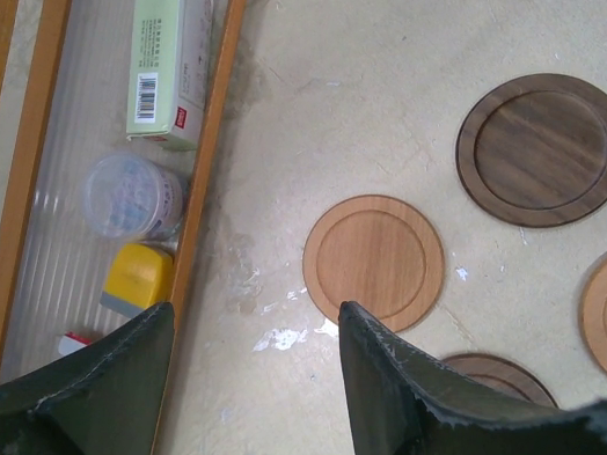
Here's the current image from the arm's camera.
Input: Distance, please: fingertips to the rack seen at (203,185). Roughly is fine.
Output: 18 centimeters
